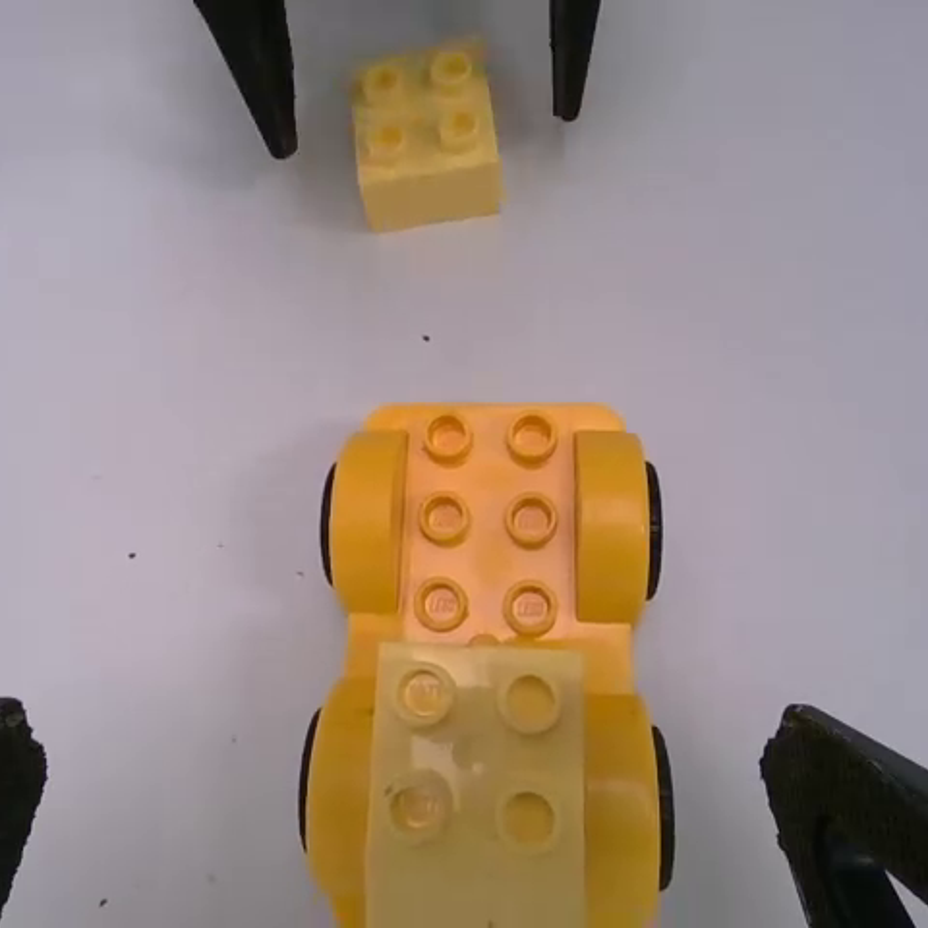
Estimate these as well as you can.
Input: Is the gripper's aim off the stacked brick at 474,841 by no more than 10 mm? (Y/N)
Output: N
